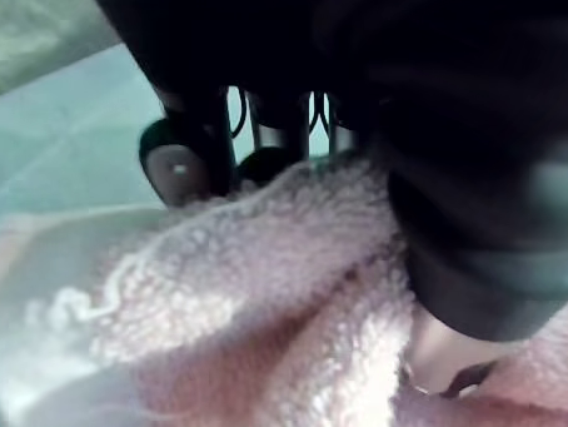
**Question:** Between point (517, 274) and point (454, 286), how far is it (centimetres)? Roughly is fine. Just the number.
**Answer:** 1

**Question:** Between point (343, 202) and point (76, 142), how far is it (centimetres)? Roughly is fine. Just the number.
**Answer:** 13

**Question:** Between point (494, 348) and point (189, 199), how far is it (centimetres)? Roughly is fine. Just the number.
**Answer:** 9

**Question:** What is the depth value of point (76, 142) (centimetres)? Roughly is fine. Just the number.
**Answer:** 17

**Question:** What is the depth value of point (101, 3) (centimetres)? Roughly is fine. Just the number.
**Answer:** 8

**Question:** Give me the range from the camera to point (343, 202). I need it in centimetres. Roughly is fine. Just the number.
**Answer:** 10

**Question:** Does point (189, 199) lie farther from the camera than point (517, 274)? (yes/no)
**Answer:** Yes

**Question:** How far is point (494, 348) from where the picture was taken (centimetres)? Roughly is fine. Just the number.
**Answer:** 7

